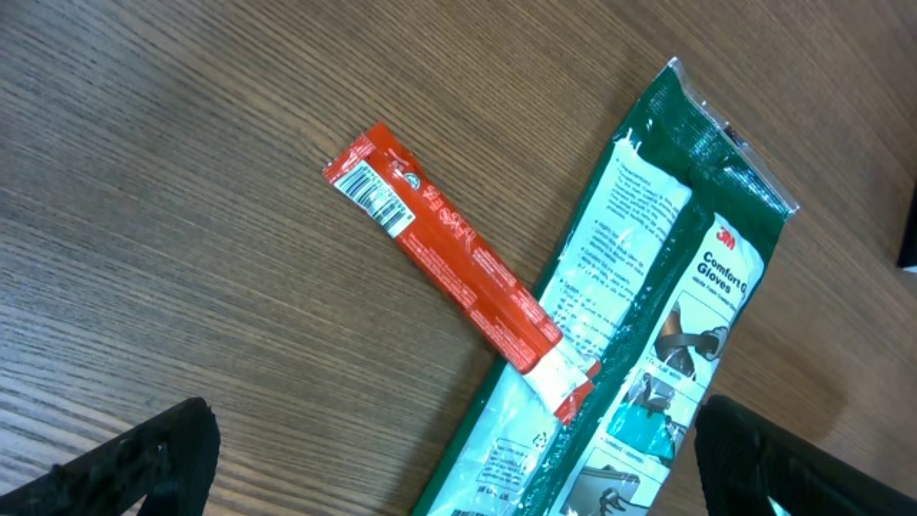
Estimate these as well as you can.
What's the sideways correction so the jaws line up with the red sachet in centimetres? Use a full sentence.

The TCP must translate sideways to align with the red sachet, by 0.5cm left.

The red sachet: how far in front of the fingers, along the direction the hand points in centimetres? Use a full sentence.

Along the gripper's pointing direction, the red sachet lies ahead of the fingertips by 11.0cm.

